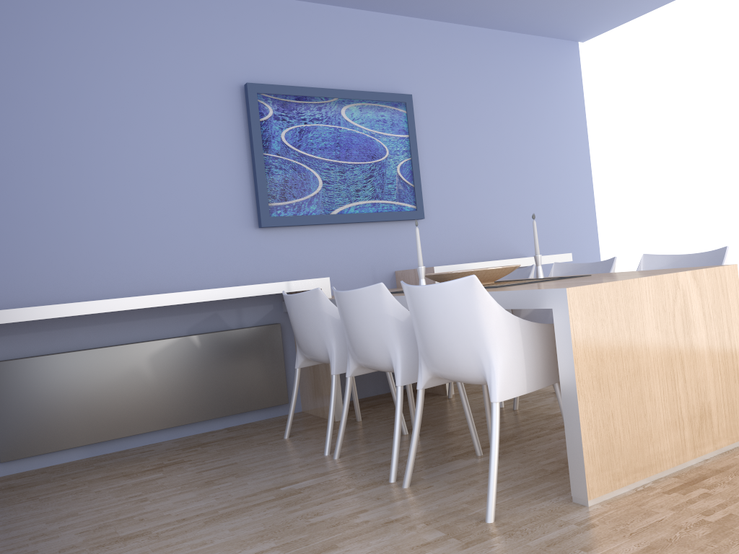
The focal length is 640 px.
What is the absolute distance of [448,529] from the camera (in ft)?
6.64

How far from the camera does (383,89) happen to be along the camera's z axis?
4573 mm

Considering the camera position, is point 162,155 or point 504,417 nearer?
point 504,417

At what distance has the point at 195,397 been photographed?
370 cm

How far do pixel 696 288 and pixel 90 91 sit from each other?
3.21 meters

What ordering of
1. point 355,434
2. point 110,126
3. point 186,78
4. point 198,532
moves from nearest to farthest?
point 198,532
point 355,434
point 110,126
point 186,78

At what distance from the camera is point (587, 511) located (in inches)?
80.7

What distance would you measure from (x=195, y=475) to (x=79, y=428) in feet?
2.85

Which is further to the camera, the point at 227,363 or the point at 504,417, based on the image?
the point at 227,363

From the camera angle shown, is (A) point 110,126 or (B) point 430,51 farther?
(B) point 430,51

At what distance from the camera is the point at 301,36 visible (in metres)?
4.26

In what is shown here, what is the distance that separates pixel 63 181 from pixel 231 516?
84.2 inches

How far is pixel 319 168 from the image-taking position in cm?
420

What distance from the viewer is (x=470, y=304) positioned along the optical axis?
2129 millimetres

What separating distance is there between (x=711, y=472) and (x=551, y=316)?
1.49 metres

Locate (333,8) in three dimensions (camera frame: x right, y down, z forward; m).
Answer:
(-0.25, -1.85, 4.40)

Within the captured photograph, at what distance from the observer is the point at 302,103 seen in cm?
416

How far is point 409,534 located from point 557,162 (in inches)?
163

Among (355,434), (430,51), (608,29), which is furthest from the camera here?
(608,29)

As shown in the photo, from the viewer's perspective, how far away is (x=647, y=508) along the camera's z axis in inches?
79.6

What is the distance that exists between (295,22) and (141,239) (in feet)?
5.84

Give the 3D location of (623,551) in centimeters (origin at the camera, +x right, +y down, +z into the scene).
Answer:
(70, 75, 175)

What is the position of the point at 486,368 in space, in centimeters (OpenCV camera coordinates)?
(39, 31, 214)
